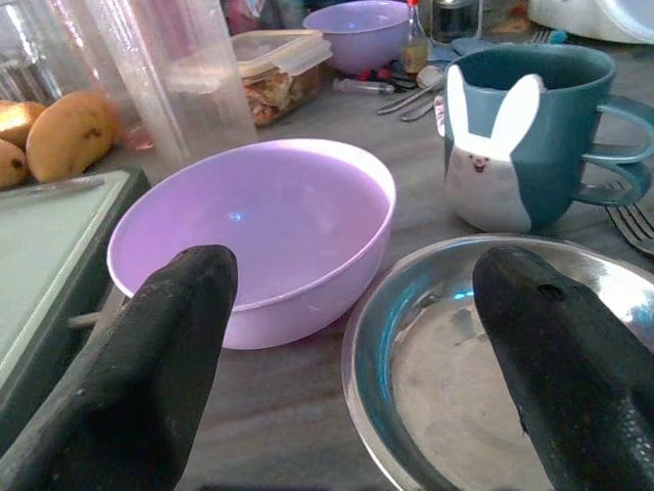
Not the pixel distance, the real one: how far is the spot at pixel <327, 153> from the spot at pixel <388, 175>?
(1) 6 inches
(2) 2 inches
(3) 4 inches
2
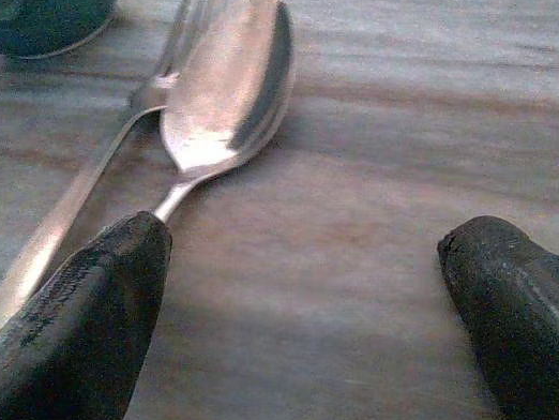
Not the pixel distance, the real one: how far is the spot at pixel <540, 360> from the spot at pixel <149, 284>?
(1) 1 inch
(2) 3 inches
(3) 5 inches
2
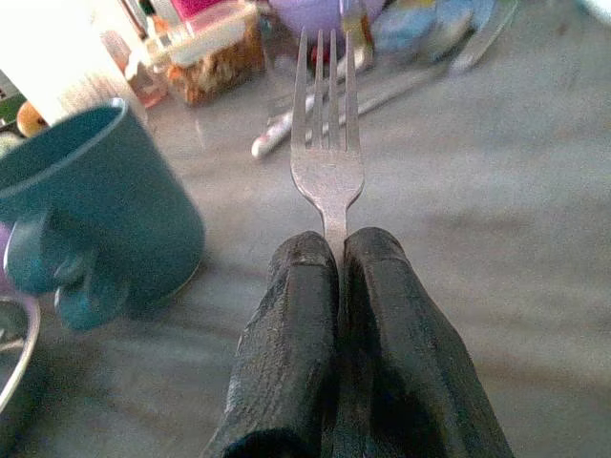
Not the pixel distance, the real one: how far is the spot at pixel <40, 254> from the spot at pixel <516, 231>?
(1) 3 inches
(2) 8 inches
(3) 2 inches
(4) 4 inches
2
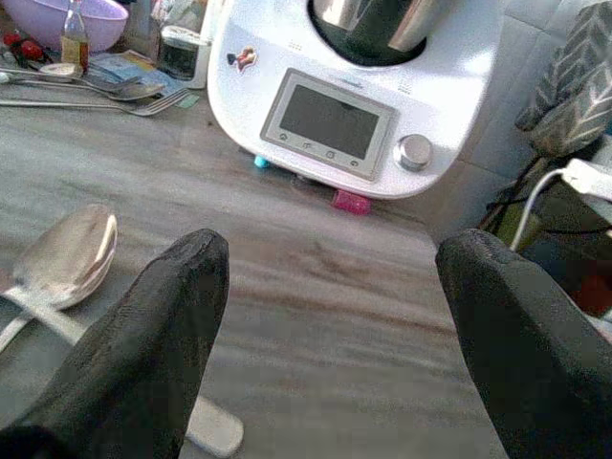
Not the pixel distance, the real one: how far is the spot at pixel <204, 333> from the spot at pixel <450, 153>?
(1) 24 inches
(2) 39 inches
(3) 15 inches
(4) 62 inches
3
